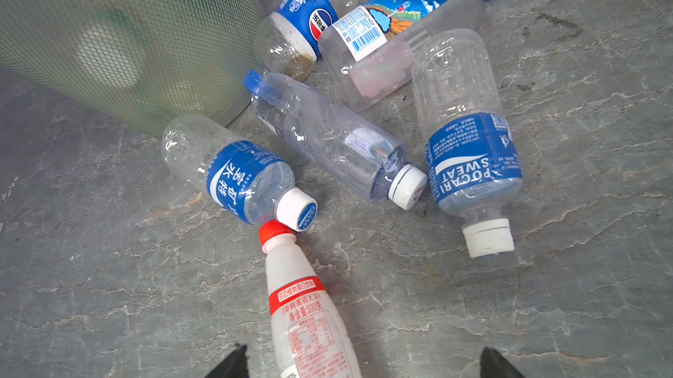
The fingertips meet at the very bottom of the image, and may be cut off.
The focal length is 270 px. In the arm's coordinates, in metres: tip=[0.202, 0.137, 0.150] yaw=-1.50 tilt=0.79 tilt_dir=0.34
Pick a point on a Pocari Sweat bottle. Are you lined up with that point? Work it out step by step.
Pocari Sweat bottle: at (469, 163)
Where the gripper would land if lowered vertically: (403, 323)
Offset right in the image ≈ 0.055 m
Offset up in the image ≈ 0.100 m
Image right, in the arm's axes = (cos(yaw), sin(yaw)) = (cos(-1.50), sin(-1.50)) = (0.071, -0.997)
Image up, in the arm's axes = (-sin(yaw), cos(yaw)) = (0.997, 0.071)
Move = offset right × image right + offset up × image up = 0.055 × (0.071, -0.997) + 0.100 × (0.997, 0.071) = (0.104, -0.048) m
Goal = tip + move = (0.202, 0.137) + (0.104, -0.048) = (0.306, 0.089) m
Distance to move = √(0.104² + (-0.048)²) = 0.115 m
Lined up (within 0.02 m)? 0.115 ≥ 0.02, so no
